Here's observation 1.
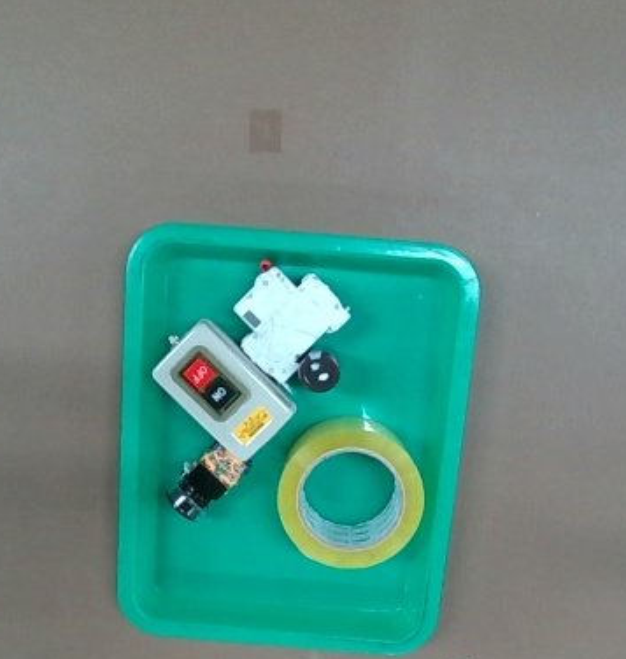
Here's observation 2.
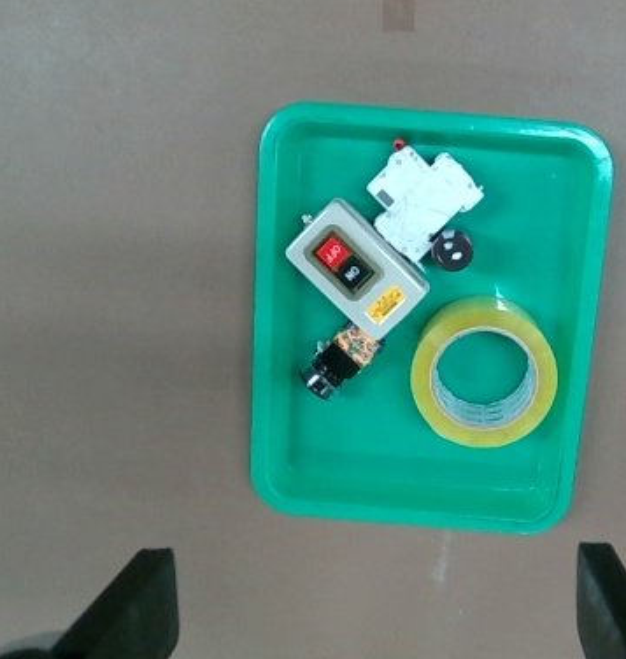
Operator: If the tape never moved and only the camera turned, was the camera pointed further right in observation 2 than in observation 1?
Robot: no
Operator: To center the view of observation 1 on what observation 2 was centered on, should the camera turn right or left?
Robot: left
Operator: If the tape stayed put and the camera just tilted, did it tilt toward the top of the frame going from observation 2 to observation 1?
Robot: yes
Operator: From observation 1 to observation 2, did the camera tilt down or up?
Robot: down
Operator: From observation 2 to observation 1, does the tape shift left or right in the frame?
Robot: left
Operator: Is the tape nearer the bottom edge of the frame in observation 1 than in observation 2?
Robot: yes
